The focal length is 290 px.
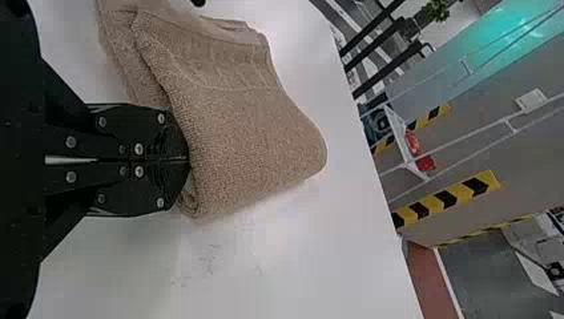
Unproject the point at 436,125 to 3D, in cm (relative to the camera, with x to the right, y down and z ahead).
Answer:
(110.1, -23.9, 210.1)

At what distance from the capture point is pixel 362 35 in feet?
6.347

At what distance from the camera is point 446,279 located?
2523 mm

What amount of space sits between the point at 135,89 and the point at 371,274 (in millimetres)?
302

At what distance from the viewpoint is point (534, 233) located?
533.7cm

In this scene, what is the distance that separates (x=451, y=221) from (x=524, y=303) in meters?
3.021

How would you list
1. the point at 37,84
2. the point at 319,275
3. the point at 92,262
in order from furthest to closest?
the point at 319,275 → the point at 92,262 → the point at 37,84

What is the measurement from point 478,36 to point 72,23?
257.7cm

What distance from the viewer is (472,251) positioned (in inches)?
136.07

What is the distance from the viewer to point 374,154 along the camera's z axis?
7.960 ft

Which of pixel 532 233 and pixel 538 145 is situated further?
pixel 532 233

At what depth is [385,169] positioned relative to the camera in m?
2.289

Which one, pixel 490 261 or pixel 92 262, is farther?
pixel 490 261

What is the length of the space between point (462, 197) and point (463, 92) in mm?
769

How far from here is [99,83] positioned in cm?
21.5

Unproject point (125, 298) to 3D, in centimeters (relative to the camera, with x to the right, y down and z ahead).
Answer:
(-9.1, 7.9, 16.1)

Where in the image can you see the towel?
(246,125)

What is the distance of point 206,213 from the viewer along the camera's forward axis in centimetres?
21.2
